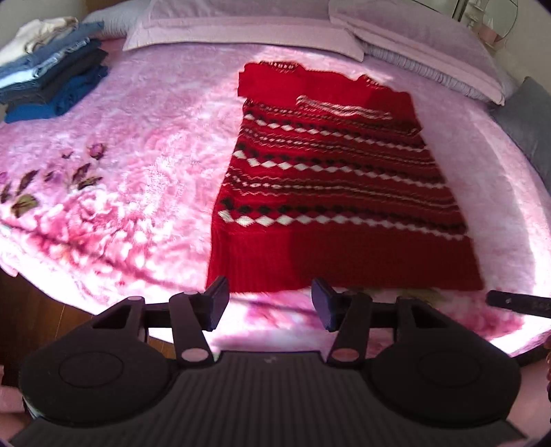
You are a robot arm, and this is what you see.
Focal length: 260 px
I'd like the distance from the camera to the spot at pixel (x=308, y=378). Roughly 5.3 centimeters from the viewpoint.
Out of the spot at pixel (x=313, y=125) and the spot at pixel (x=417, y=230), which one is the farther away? The spot at pixel (x=313, y=125) is the more distant one.
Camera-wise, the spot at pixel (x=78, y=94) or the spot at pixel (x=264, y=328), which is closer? Going with the spot at pixel (x=264, y=328).
